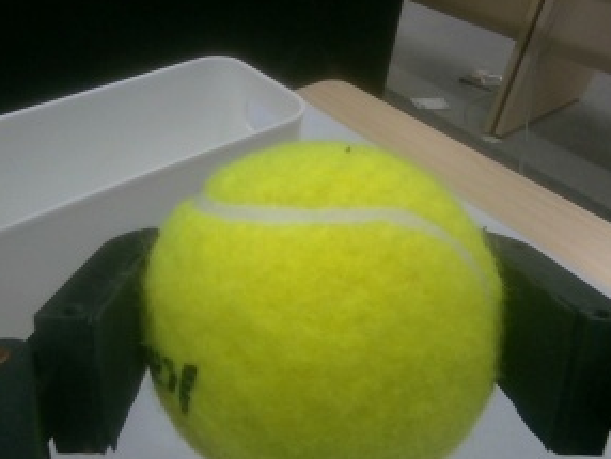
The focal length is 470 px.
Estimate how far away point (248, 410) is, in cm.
7.1
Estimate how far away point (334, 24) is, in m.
1.365
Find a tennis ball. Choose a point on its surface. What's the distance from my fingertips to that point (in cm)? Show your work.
Where the fingertips would meet: pixel (307, 253), depth ≈ 11.2 cm
Tennis ball: pixel (323, 306), depth ≈ 6.8 cm
Ahead = object depth − fingertip depth = 6.8 − 11.2 = -4.4 cm
Right of the fingertips ≈ -0.1 cm
Down from the fingertips ≈ 0.5 cm
Distance = √(ahead² + right² + down²) = √((-4.4)² + (-0.1)² + 0.5²) = 4.4 cm
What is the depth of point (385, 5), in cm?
123.0
